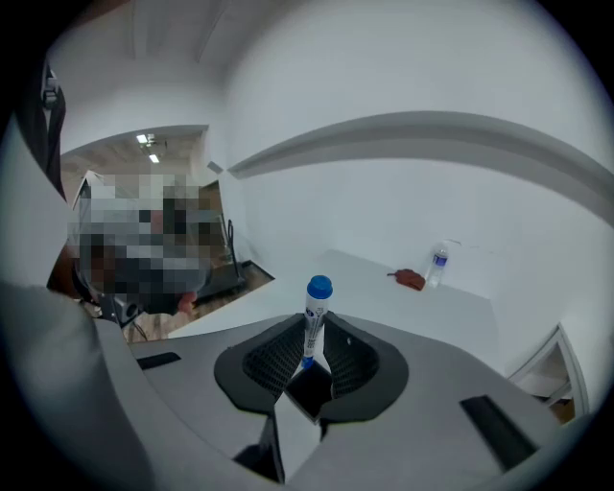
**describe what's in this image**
A gripper holds a marker upright in front of a white table with a plastic bottle and a reddish-brown object on it, with a pixelated area off to the left.

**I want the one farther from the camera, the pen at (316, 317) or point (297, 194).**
Point (297, 194).

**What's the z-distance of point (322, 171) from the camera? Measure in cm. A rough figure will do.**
Approximately 76 cm.

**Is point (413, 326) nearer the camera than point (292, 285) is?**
Yes.

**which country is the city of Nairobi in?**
Nairobi is in Kenya.

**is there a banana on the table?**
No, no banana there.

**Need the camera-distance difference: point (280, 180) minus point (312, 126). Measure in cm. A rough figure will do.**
Approximately 46 cm.

